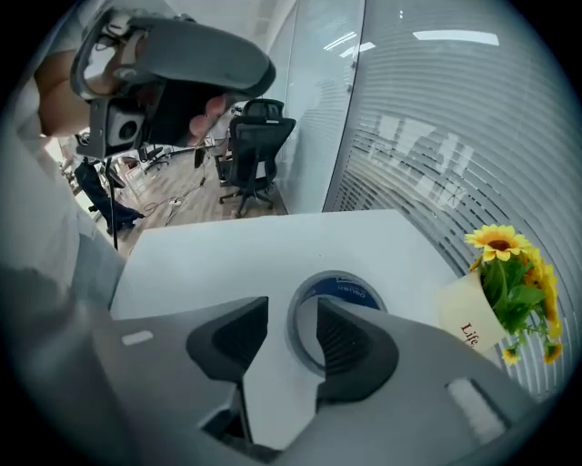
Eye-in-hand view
the surface at (242,259) z distance from camera: 174 millimeters.
farthest of the surface at (171,167) and the surface at (357,252): The surface at (171,167).
depth at the surface at (299,126): 920 millimeters.
the surface at (218,226) observed depth: 210 millimeters.
the surface at (172,215) depth from viewpoint: 1403 millimeters.
